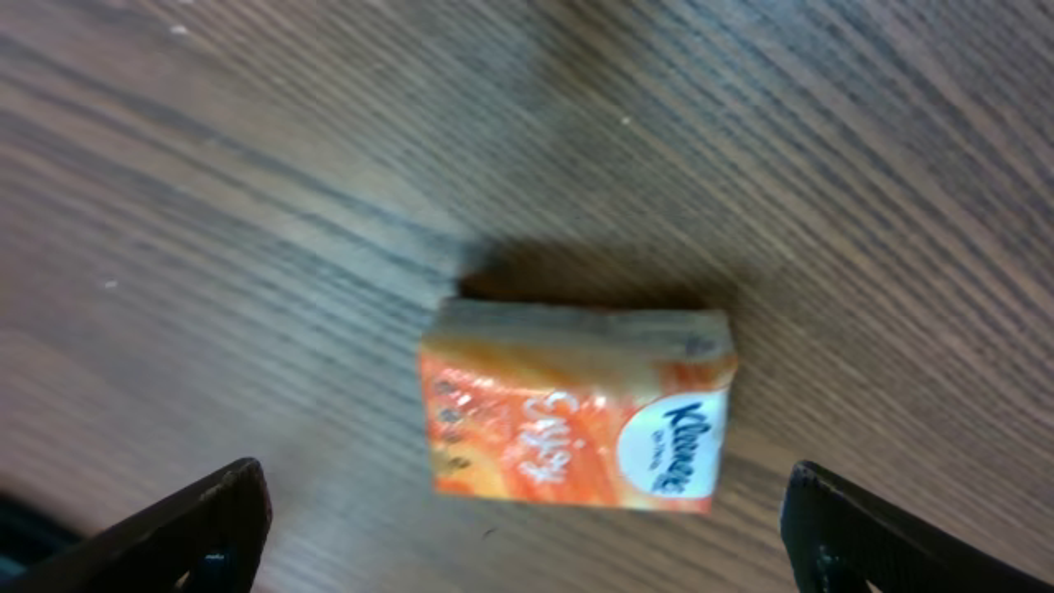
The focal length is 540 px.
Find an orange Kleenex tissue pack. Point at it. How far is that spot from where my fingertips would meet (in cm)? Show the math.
Where the fingertips would meet: at (521, 490), depth ≈ 9.5 cm
Orange Kleenex tissue pack: at (578, 410), depth ≈ 12.0 cm
Forward = object depth - fingertip depth = 12.0 - 9.5 = 2.5 cm
Right of the fingertips ≈ 1.3 cm
Down from the fingertips ≈ -0.9 cm
Straight-line distance = √(forward² + right² + down²) = √(2.5² + 1.3² + (-0.9)²) = 3.0 cm
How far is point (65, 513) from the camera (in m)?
0.213
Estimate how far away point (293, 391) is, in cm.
17.3
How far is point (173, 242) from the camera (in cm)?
15.7
